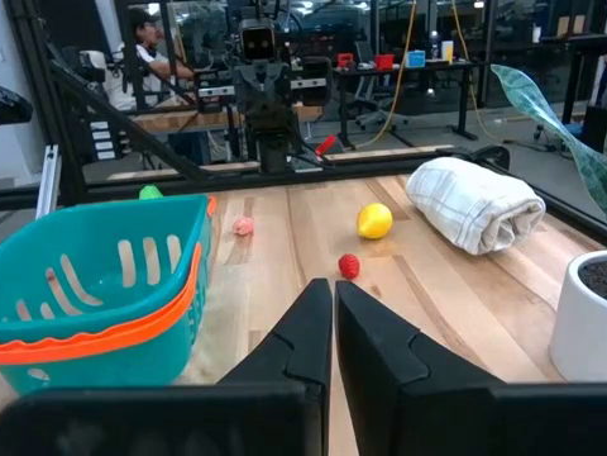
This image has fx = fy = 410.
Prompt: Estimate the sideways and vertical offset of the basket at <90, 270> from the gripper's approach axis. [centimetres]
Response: Left 23.7 centimetres, down 13.9 centimetres.

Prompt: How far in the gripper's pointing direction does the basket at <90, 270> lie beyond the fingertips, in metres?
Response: Around 0.294 metres.

